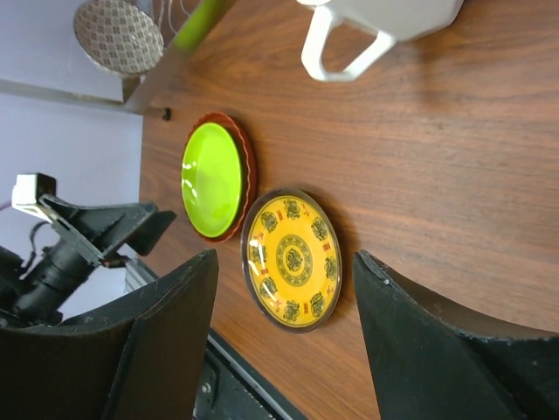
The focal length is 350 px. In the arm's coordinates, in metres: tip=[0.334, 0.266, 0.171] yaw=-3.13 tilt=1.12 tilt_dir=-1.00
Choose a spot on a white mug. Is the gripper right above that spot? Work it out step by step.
White mug: at (396, 21)
Going straight down, the gripper lands at: (441, 238)
Error right in the picture ≈ 0.000 m
Error up in the picture ≈ 0.138 m
Picture right, in the arm's axes = (cos(yaw), sin(yaw)) = (cos(-3.13), sin(-3.13)) = (-1.000, -0.012)
Picture up, in the arm's axes = (-sin(yaw), cos(yaw)) = (0.012, -1.000)
Move = error right * picture right + error up * picture up = 0.000 * (-1.000, -0.012) + 0.138 * (0.012, -1.000) = (0.002, -0.138) m
Goal = tip + move = (0.334, 0.266) + (0.002, -0.138) = (0.336, 0.128) m
Distance to move = sqrt(0.002^2 + (-0.138)^2) = 0.138 m
Lined up (within 0.02 m)? 0.138 >= 0.02, so no
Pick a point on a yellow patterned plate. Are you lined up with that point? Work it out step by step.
Yellow patterned plate: at (290, 248)
Going straight down, the gripper lands at: (441, 238)
Error right in the picture ≈ -0.159 m
Error up in the picture ≈ -0.021 m
Picture right, in the arm's axes = (cos(yaw), sin(yaw)) = (cos(-3.13), sin(-3.13)) = (-1.000, -0.012)
Picture up, in the arm's axes = (-sin(yaw), cos(yaw)) = (0.012, -1.000)
Move = error right * picture right + error up * picture up = -0.159 * (-1.000, -0.012) + (-0.021) * (0.012, -1.000) = (0.159, 0.023) m
Goal = tip + move = (0.334, 0.266) + (0.159, 0.023) = (0.493, 0.289) m
Distance to move = sqrt(0.159^2 + 0.023^2) = 0.161 m
Lined up (within 0.02 m)? 0.161 >= 0.02, so no
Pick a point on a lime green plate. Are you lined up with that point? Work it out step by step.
Lime green plate: at (212, 172)
Going straight down, the gripper lands at: (441, 238)
Error right in the picture ≈ -0.310 m
Error up in the picture ≈ 0.073 m
Picture right, in the arm's axes = (cos(yaw), sin(yaw)) = (cos(-3.13), sin(-3.13)) = (-1.000, -0.012)
Picture up, in the arm's axes = (-sin(yaw), cos(yaw)) = (0.012, -1.000)
Move = error right * picture right + error up * picture up = -0.310 * (-1.000, -0.012) + 0.073 * (0.012, -1.000) = (0.311, -0.069) m
Goal = tip + move = (0.334, 0.266) + (0.311, -0.069) = (0.645, 0.197) m
Distance to move = sqrt(0.311^2 + (-0.069)^2) = 0.319 m
Lined up (within 0.02 m)? 0.319 >= 0.02, so no
